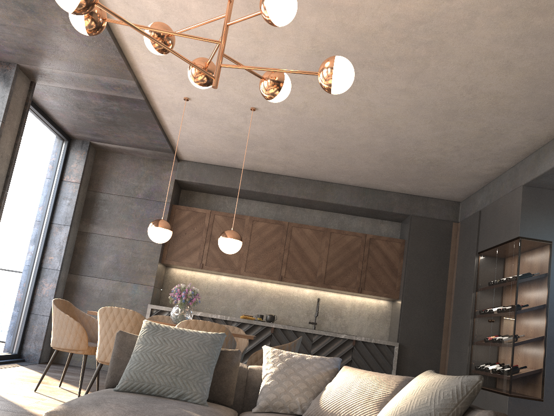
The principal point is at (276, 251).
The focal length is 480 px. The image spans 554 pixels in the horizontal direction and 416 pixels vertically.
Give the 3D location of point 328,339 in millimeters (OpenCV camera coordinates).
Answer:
(692, 1170, 6396)

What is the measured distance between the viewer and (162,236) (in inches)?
182

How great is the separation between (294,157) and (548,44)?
128 inches

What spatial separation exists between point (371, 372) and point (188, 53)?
3.05 m

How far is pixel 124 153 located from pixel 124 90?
6.75 feet

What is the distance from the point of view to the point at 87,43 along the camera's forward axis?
13.5 feet

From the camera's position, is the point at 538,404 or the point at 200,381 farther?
the point at 538,404

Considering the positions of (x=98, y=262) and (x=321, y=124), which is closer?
(x=321, y=124)

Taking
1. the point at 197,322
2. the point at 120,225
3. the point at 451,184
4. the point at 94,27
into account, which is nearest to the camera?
the point at 94,27

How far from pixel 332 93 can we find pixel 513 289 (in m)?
3.49

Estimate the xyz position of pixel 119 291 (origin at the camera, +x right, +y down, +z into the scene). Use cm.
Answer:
(-216, 54, 654)

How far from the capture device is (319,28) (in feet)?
11.5

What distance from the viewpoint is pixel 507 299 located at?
5052mm

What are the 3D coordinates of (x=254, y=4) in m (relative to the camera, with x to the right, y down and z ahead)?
(-0.16, -1.74, 3.37)

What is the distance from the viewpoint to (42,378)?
425cm

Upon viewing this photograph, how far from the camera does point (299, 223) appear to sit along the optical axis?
688 cm

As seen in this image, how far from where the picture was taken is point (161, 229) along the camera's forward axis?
4601 mm

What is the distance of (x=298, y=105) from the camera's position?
4.74 meters

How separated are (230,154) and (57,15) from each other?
2.88 metres

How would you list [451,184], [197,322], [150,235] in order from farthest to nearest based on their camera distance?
[451,184] > [150,235] > [197,322]

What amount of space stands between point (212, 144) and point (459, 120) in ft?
9.87

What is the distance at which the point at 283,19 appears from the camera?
238 cm
